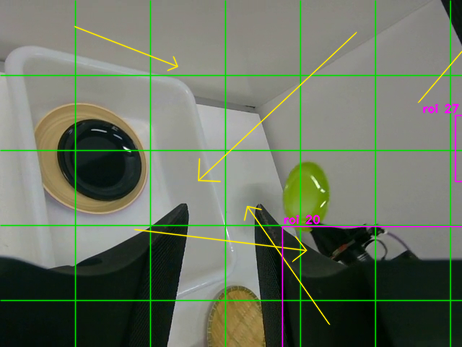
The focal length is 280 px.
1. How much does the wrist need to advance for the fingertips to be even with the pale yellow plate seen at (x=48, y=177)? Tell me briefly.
Looks like 18.6 cm.
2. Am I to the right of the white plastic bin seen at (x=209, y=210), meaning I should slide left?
Yes.
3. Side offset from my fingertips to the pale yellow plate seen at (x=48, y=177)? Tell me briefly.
About 27.4 cm left.
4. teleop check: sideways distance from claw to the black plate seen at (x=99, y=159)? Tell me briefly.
Something like 22.7 cm left.
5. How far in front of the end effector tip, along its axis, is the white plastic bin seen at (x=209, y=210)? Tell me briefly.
Still 21.5 cm.
